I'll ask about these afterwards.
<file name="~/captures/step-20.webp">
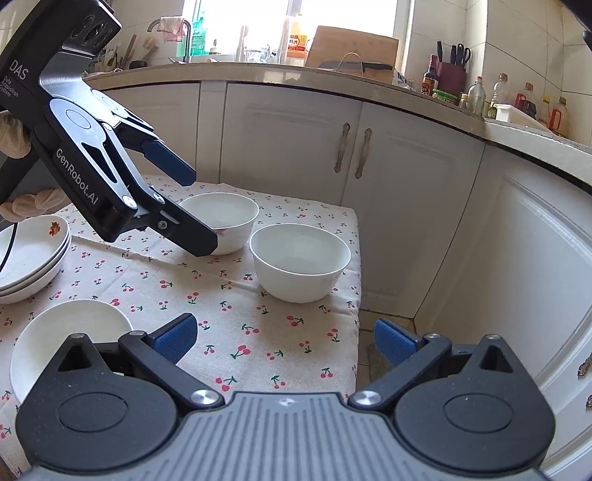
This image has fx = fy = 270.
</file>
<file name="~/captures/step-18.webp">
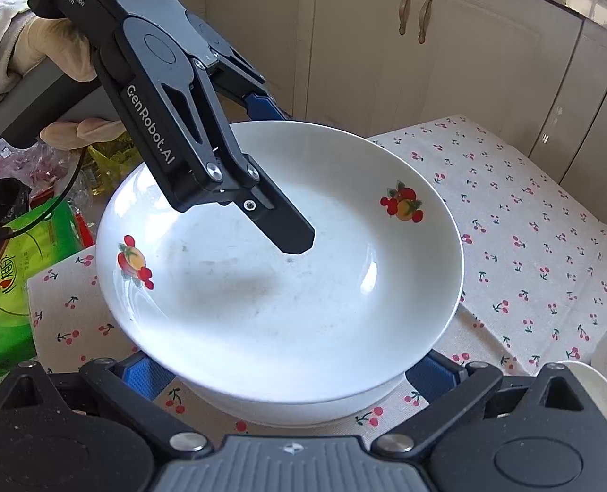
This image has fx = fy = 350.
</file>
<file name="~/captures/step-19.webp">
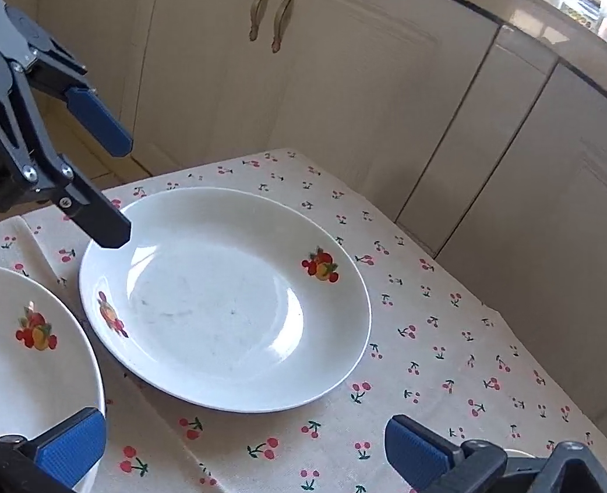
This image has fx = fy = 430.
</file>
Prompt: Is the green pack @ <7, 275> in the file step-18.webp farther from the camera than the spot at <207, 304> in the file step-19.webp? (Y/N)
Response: Y

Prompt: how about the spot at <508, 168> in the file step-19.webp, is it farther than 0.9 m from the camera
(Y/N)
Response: N

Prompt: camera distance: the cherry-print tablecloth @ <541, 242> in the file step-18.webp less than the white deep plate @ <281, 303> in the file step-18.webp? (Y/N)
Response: N

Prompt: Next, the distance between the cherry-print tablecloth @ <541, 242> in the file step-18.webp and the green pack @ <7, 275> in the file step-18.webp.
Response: ~0.812 m

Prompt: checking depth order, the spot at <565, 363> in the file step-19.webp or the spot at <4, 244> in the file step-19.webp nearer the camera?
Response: the spot at <4, 244> in the file step-19.webp

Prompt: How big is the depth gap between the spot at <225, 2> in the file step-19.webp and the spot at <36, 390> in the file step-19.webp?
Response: ~0.568 m

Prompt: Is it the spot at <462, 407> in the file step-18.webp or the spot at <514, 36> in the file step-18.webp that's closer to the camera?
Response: the spot at <462, 407> in the file step-18.webp

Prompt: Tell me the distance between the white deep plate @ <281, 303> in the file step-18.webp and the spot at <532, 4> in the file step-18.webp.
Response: ~0.708 m

